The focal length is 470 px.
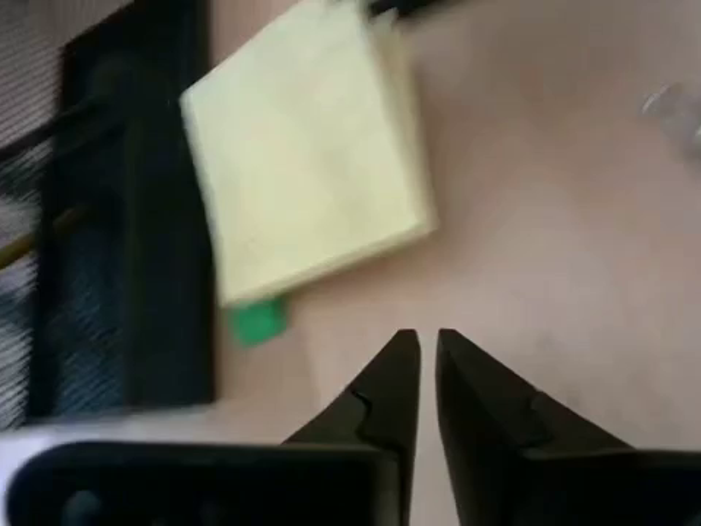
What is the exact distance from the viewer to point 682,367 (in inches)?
4.27

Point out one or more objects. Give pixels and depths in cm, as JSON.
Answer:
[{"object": "green eraser", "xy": [259, 320], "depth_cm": 17.1}]

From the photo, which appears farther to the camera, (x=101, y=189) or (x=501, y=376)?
(x=101, y=189)

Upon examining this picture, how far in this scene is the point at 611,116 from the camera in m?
0.13

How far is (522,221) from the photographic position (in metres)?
0.14

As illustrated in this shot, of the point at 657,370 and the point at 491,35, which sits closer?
the point at 657,370

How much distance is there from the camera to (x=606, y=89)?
0.13m

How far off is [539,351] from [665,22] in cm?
10.0

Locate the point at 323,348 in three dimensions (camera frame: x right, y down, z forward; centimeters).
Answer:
(-0.9, 2.9, 15.9)

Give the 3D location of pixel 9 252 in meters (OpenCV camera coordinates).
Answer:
(-0.128, -0.004, 0.187)

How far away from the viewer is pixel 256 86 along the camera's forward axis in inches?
6.41

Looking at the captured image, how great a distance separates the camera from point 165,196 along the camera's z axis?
0.575 feet

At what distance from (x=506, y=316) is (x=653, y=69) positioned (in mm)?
81

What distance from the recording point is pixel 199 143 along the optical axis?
17.7 centimetres

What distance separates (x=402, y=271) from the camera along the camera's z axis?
152 millimetres

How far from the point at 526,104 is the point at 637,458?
131 millimetres

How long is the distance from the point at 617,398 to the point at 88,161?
0.20 meters

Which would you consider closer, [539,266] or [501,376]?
[501,376]
